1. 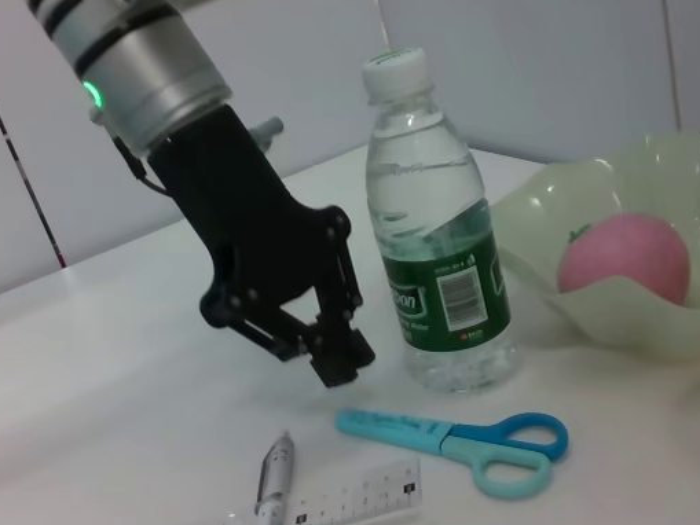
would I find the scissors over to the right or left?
right
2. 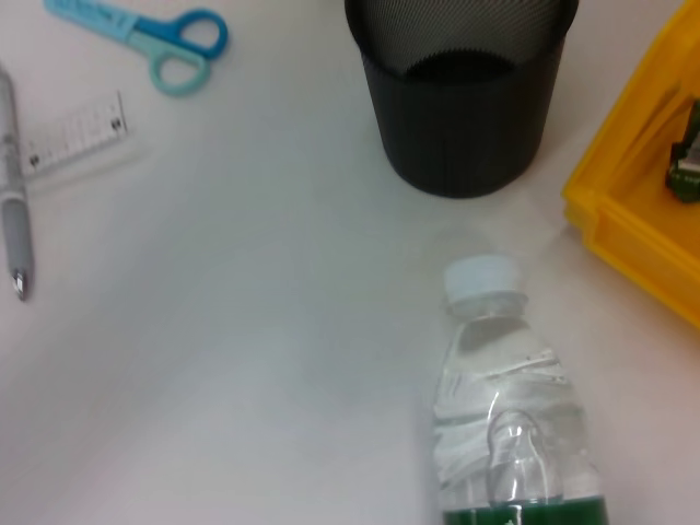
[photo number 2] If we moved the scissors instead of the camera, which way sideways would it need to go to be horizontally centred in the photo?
right
